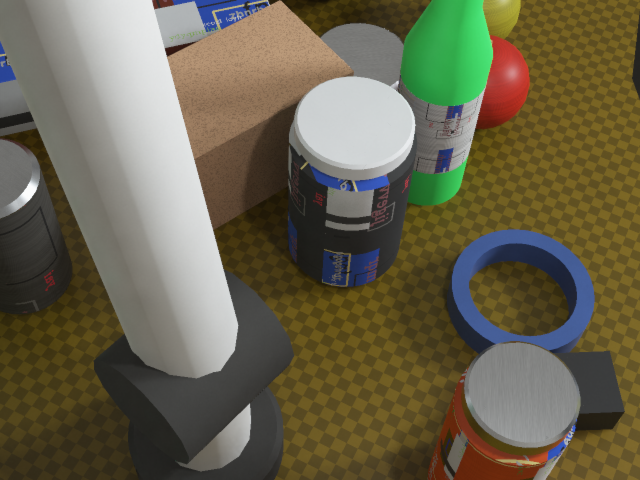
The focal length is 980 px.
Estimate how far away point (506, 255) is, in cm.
72.4
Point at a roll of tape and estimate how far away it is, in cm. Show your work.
Position in the image: (533, 255)
Edge pixels: (448, 292), (593, 290)
Span in the image = √((593 − 448)² + (292 − 290)²) = 145 px
Real span ≈ 10.3 cm
Depth = focal length × real span / span in the image = 980 × 10.3 / 145 = 69.6 cm
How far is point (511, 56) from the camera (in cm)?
75.6
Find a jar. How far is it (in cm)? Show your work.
Position in the image: (349, 179)
Edge pixels: (288, 180), (410, 183)
Span in the image = √((410 − 288)² + (183 − 180)²) = 122 px
Real span ≈ 8.0 cm
Depth = focal length × real span / span in the image = 980 × 8.0 / 122 = 64.3 cm
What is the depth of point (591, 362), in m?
0.654
